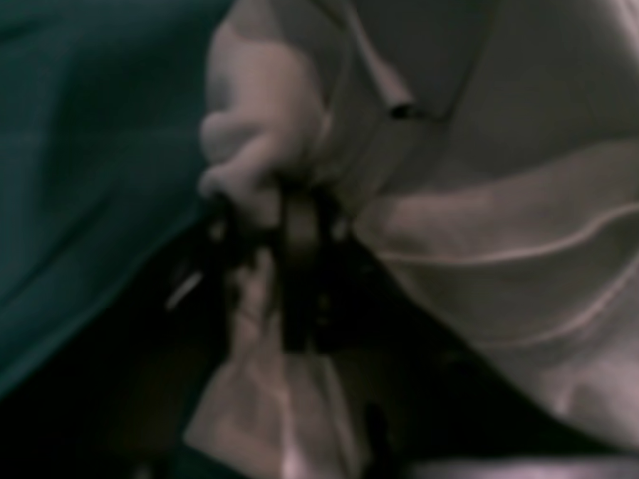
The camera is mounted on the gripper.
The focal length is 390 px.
Estimate the camera's range to pixel [126, 107]. Answer: 9.7 cm.
In this picture, how far from the camera is pixel [144, 24]? Answer: 9.9 cm.
Estimate the camera's range to pixel [153, 222]. Answer: 10.0 cm.
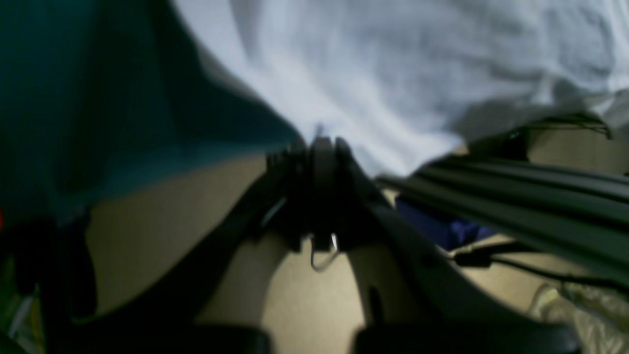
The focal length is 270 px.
Estimate the camera's range to pixel [536, 149]. Answer: 112.6 cm.
In this picture, how far from the camera is pixel [530, 250]? Answer: 25.9 cm.
Estimate the camera's range to pixel [313, 330]. Answer: 115.5 cm.
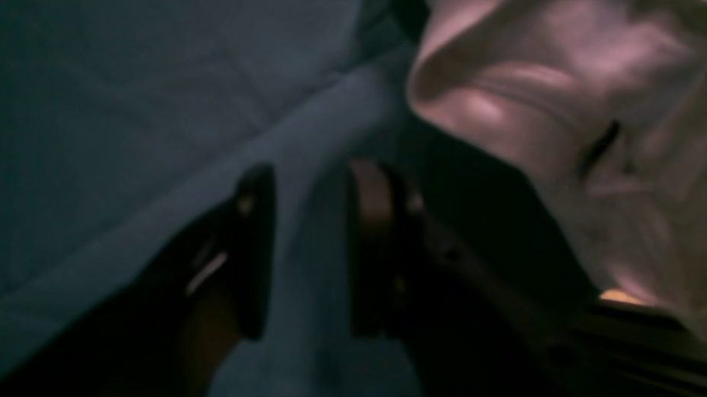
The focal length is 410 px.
Estimate the camera's range to pixel [705, 370]. Answer: 23.5 cm.
In this picture, how far from the camera is pixel [382, 229]? Answer: 9.3 cm.
Estimate the camera's range to pixel [313, 239]. Answer: 17.9 cm.
